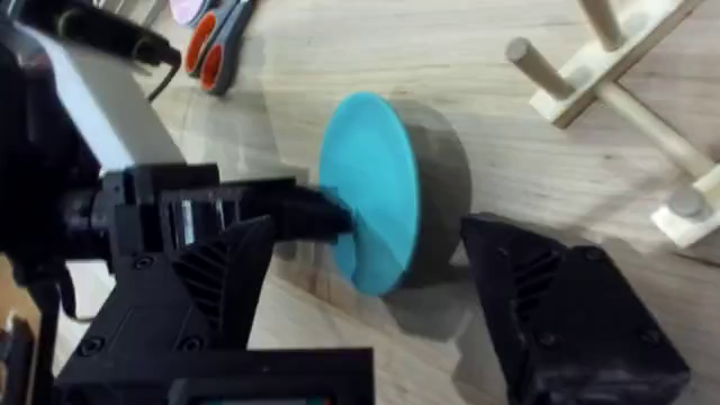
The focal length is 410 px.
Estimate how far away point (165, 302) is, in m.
0.128
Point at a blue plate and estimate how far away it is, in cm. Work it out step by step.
Pixel: (368, 167)
Edge pixels: (354, 95), (389, 291)
Span in the image = √((389 − 354)² + (291 − 95)²) = 199 px
Real span ≈ 10.9 cm
Distance from the camera = focal length × real span / span in the image = 410 × 10.9 / 199 = 22.5 cm
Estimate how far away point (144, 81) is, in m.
0.510
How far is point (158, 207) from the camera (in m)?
0.227
